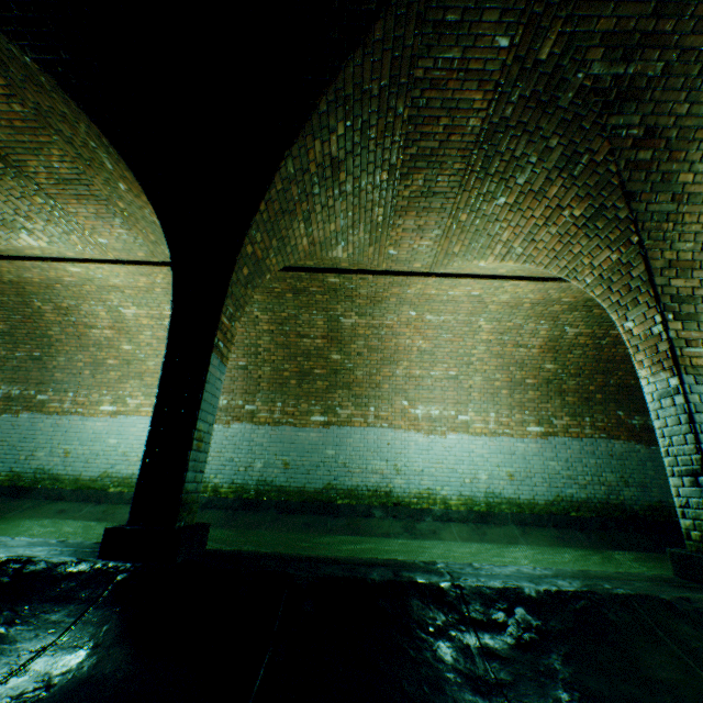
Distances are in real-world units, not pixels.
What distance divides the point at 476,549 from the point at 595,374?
5.02 metres

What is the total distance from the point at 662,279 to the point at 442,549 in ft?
16.8

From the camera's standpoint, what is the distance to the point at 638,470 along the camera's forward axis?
7824 mm

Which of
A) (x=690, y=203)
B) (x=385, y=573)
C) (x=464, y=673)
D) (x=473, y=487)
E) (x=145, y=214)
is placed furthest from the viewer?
(x=473, y=487)

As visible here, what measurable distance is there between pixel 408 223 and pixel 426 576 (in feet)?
14.8

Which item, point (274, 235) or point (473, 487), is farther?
point (473, 487)

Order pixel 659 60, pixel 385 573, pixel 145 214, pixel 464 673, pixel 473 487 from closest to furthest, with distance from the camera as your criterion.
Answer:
pixel 464 673 < pixel 385 573 < pixel 659 60 < pixel 145 214 < pixel 473 487

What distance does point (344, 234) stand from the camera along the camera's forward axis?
5238mm

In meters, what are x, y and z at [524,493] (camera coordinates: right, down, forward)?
(3.78, 3.10, 7.67)

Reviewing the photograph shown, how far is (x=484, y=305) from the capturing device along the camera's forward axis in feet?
24.5

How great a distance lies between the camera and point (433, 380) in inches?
328

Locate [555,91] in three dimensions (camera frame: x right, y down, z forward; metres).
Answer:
(1.92, -2.45, 3.32)

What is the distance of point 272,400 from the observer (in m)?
8.34

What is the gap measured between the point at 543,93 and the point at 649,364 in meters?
2.94

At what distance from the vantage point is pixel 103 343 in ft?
27.6

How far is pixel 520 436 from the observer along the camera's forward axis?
8070mm

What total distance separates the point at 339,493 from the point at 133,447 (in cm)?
483

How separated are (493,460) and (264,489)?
515cm

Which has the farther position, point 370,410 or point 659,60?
point 370,410

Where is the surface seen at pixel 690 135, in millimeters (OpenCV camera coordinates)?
(3210, -2045, 3330)

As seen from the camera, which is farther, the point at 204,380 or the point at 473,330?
the point at 473,330

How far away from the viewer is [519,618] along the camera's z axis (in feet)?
7.78

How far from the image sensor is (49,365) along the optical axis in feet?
28.0
